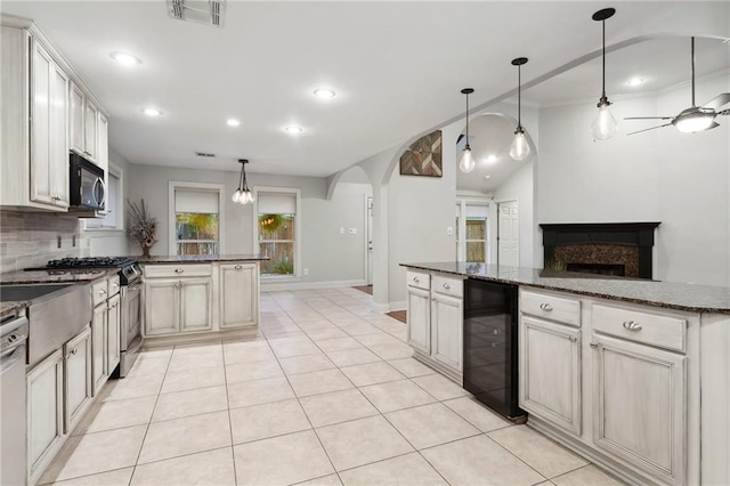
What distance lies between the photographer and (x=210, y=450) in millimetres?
1962

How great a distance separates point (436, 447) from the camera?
198 cm

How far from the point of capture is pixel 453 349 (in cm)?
279

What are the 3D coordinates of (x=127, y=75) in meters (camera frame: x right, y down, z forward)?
(-1.83, -1.29, 2.71)

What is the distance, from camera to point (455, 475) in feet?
5.74

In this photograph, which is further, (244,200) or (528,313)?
(244,200)

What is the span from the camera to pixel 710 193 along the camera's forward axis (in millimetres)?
4266

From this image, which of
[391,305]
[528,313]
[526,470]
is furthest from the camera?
[391,305]

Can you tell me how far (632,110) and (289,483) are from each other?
6028 mm

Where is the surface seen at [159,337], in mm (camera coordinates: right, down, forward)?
(-2192, 1002, 3754)

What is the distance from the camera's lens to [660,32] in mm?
2010

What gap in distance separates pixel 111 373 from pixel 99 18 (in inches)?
97.5

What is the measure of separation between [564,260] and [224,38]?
5.36 m

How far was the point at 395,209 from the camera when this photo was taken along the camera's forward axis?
5.43 metres

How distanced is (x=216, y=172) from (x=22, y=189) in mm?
4889

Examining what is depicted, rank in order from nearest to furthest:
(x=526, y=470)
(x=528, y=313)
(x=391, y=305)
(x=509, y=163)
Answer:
(x=526, y=470), (x=528, y=313), (x=391, y=305), (x=509, y=163)

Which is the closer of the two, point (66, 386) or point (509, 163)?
point (66, 386)

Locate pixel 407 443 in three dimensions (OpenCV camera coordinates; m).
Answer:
(0.25, 1.15, 2.03)

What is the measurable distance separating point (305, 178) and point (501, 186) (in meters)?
4.64

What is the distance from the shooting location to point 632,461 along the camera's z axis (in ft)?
5.25

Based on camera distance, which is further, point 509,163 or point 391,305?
point 509,163

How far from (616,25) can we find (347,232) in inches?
243

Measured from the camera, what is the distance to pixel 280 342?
12.9 feet
